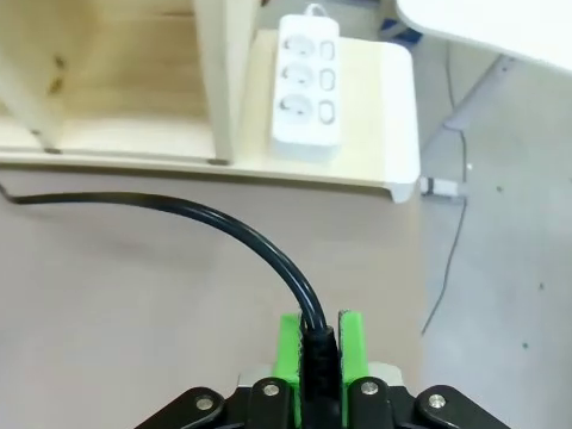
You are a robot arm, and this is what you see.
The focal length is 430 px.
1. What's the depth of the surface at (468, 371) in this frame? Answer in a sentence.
From the lens, the surface at (468, 371) is about 1.328 meters away.
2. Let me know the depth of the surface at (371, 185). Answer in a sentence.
From the viewpoint of this photo, the surface at (371, 185) is 0.471 meters away.
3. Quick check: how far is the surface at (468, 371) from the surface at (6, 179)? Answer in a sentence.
The actual distance between the surface at (468, 371) and the surface at (6, 179) is close to 1.429 meters.
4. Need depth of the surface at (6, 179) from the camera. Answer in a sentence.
The estimated depth of the surface at (6, 179) from the camera is 0.477 meters.
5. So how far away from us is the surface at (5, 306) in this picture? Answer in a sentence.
The distance between the lens and the surface at (5, 306) is 0.431 meters.
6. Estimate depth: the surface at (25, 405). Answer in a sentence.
The distance between the lens and the surface at (25, 405) is 0.400 meters.
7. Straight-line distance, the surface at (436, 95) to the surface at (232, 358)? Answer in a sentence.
The 3D distance between the surface at (436, 95) and the surface at (232, 358) comes to 1.544 meters.
